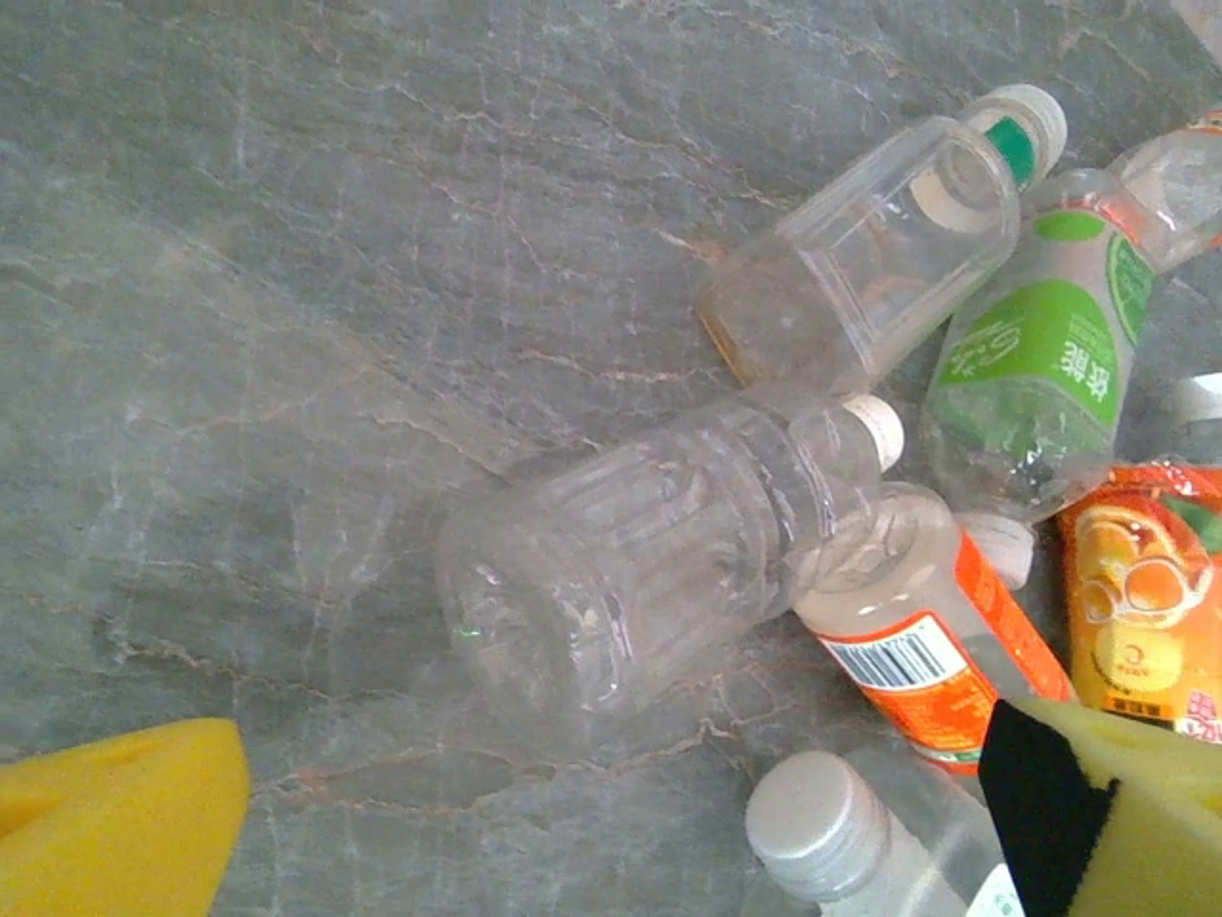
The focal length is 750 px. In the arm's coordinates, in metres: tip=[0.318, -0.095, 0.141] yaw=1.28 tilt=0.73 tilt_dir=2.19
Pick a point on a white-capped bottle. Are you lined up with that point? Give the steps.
White-capped bottle: at (587, 581)
Going straight down, the gripper lands at: (393, 629)
Offset right in the image ≈ 0.025 m
Offset up in the image ≈ 0.016 m
Image right, in the arm's axes = (cos(yaw), sin(yaw)) = (cos(1.28), sin(1.28)) = (0.287, 0.958)
Image up, in the arm's axes = (-sin(yaw), cos(yaw)) = (-0.958, 0.287)
Move = offset right * image right + offset up * image up = 0.025 * (0.287, 0.958) + 0.016 * (-0.958, 0.287) = (-0.008, 0.029) m
New position = tip + move = (0.318, -0.095) + (-0.008, 0.029) = (0.310, -0.066) m
Length of the move = sqrt((-0.008)^2 + 0.029^2) = 0.030 m
Lined up (within 0.02 m)? 0.030 >= 0.02, so no
